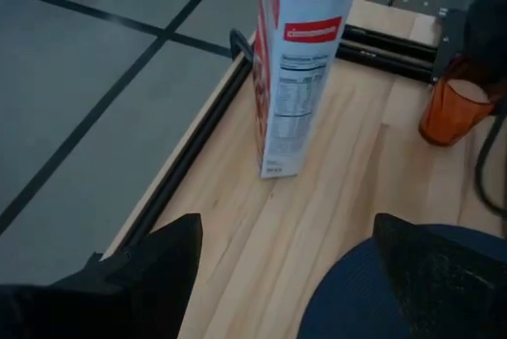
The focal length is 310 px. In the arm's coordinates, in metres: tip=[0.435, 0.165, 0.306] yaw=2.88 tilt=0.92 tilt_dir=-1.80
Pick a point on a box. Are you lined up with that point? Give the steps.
Box: at (299, 29)
Where the gripper would land if lowered straight down: (287, 332)
Error right in the picture ~ 0.014 m
Error up in the picture ~ 0.177 m
Picture right, in the arm's axes = (cos(yaw), sin(yaw)) = (cos(2.88), sin(2.88)) = (-0.966, 0.259)
Picture up, in the arm's axes = (-sin(yaw), cos(yaw)) = (-0.259, -0.966)
Move = error right * picture right + error up * picture up = 0.014 * (-0.966, 0.259) + 0.177 * (-0.259, -0.966) = (-0.059, -0.167) m
Goal = tip + move = (0.435, 0.165) + (-0.059, -0.167) = (0.376, -0.002) m
Distance to move = sqrt((-0.059)**2 + (-0.167)**2) = 0.177 m
Lined up (within 0.02 m)? 0.177 >= 0.02, so no
